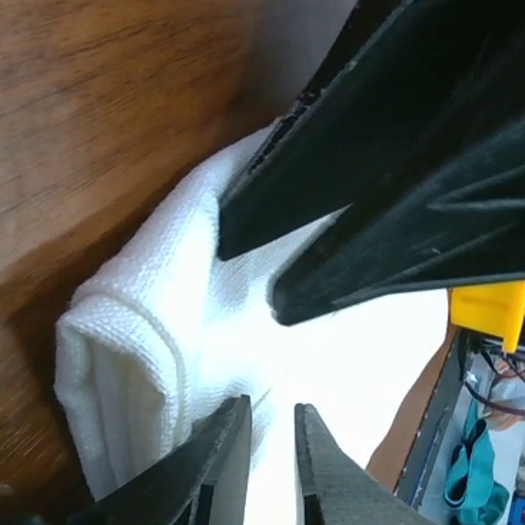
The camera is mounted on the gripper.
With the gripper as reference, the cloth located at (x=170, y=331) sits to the left.
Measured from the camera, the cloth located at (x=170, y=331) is ten centimetres away.
